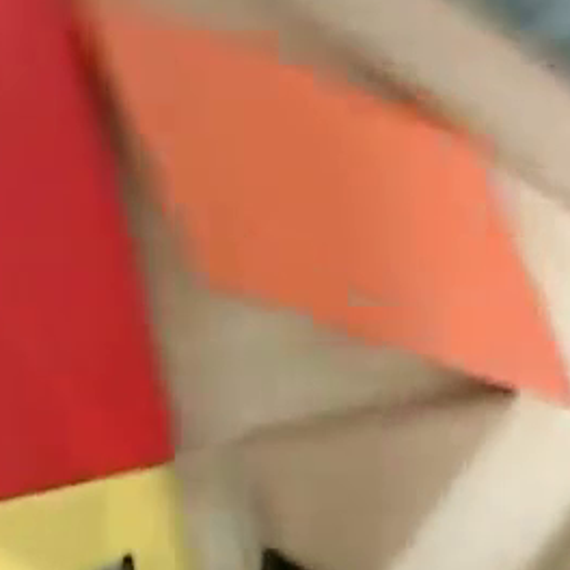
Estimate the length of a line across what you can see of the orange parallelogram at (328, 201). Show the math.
True span ≈ 2.3 cm
Edges: (290, 308), (368, 90)
Span in the image = √((368 - 290)² + (308 - 90)²) = 232 px
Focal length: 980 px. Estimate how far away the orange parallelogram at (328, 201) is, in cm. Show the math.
Depth = focal length · true span / span in the image = 980 · 2.3 / 232 = 9.7 cm
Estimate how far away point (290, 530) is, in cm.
11.7
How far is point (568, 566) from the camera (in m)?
0.118
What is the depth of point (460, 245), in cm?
10.4
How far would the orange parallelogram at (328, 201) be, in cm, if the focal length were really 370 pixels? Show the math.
Depth = focal length · true span / span in the image = 370 · 2.3 / 232 = 3.7 cm
